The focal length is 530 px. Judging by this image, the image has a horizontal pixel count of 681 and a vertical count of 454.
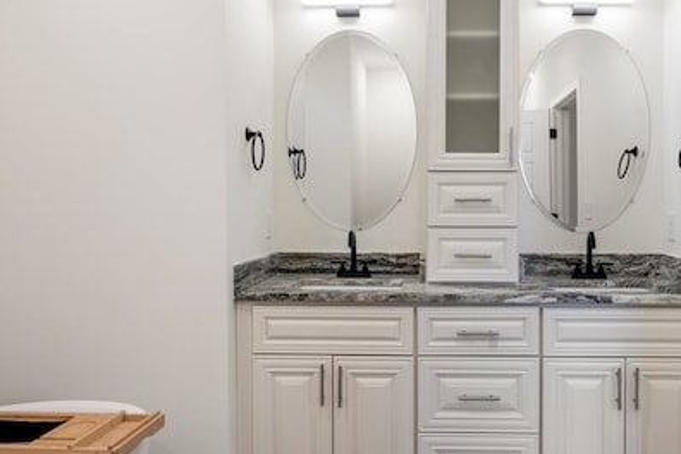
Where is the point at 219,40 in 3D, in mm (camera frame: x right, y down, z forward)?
(-444, -702, 2081)

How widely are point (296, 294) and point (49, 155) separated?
1.08 meters

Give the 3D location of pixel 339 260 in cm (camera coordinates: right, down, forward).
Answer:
(1, 17, 267)

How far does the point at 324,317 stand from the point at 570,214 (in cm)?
129

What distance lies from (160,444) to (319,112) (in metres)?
1.60

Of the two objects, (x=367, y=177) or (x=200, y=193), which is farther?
(x=367, y=177)

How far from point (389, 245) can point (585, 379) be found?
3.60ft

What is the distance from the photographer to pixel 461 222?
88.8 inches

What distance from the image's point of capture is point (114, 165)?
2.16 m

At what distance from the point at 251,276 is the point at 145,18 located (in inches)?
42.5

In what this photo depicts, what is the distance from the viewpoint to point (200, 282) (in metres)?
2.12

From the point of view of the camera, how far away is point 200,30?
2.09 metres

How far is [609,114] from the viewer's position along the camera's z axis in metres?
2.45

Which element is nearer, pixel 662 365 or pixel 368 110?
pixel 662 365

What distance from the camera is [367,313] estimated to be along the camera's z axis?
211 cm

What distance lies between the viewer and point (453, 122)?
2279 millimetres

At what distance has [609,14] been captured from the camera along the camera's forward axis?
8.02ft

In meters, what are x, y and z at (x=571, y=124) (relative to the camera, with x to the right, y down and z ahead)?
(1.13, -0.50, 2.48)

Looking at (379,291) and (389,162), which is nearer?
(379,291)

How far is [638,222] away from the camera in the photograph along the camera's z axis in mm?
2446

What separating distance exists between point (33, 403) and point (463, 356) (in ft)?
5.14
